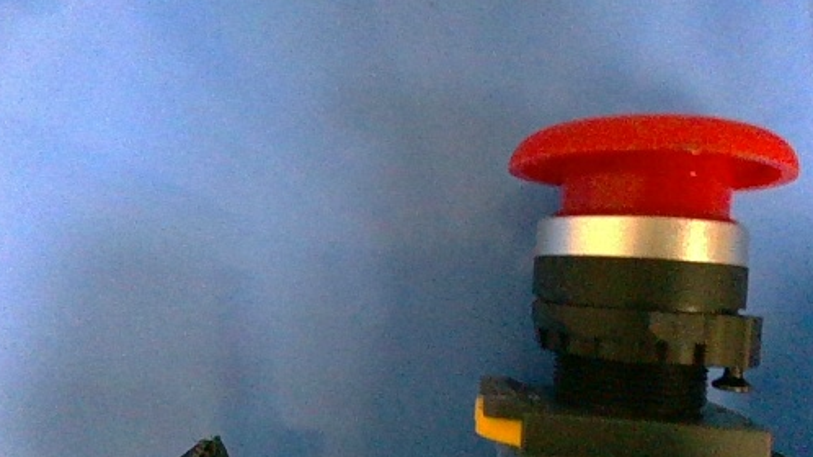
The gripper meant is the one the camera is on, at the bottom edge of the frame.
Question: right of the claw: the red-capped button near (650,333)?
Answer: Yes

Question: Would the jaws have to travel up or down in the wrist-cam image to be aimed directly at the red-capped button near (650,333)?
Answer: Up

